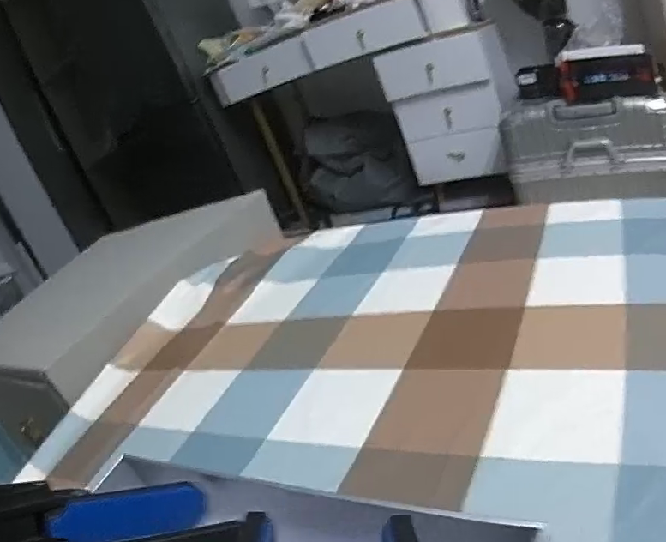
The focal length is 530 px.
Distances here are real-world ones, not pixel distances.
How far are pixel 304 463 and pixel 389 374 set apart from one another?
76 mm

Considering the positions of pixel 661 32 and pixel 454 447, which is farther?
pixel 661 32

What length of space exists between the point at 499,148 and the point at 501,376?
4.680 feet

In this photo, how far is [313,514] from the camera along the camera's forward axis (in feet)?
0.522

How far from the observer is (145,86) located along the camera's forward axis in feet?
6.320

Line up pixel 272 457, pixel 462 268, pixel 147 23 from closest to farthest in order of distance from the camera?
pixel 272 457
pixel 462 268
pixel 147 23

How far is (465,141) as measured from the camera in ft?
5.231

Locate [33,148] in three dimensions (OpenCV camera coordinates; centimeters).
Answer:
(-157.0, -73.8, 247.6)

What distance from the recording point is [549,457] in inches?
8.07

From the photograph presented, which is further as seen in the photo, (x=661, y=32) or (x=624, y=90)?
(x=661, y=32)

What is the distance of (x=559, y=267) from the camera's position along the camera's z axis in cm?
34.1

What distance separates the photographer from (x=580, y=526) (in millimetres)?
168

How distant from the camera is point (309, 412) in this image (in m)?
0.297

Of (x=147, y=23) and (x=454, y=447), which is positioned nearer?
(x=454, y=447)

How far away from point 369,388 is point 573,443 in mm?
124

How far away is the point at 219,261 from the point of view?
588mm

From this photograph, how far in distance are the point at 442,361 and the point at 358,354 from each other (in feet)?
0.197

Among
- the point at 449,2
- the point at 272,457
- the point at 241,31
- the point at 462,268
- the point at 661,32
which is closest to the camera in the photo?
the point at 272,457

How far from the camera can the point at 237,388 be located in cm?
35.0

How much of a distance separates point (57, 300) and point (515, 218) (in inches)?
21.56

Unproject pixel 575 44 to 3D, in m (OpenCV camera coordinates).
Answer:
(0.709, -0.722, 1.379)

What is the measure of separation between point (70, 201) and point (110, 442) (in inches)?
102.95

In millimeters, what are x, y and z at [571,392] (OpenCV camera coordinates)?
(117, 55, 235)
